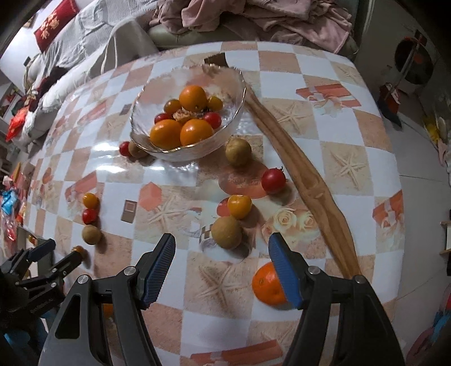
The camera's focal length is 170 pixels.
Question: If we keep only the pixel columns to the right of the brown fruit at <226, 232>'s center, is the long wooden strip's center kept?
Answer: yes

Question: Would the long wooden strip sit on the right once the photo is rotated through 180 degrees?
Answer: no

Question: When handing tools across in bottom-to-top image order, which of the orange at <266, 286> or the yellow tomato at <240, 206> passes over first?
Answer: the orange

